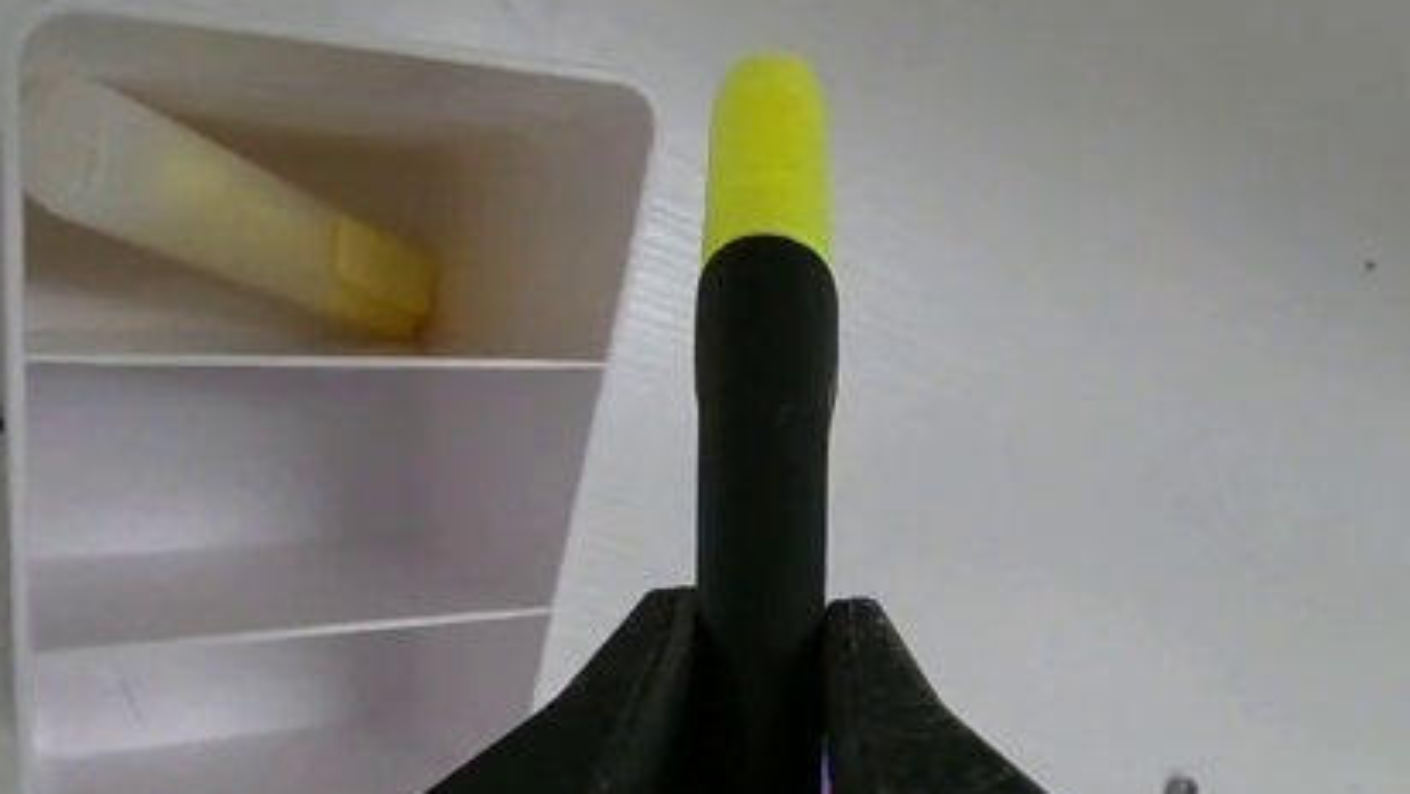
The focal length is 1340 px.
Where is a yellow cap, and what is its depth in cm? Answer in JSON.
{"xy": [764, 128], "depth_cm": 16.6}
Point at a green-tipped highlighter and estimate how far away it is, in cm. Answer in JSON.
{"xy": [764, 309], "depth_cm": 15.1}
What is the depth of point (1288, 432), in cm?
52.9
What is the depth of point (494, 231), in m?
0.301
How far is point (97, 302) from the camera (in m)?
0.294
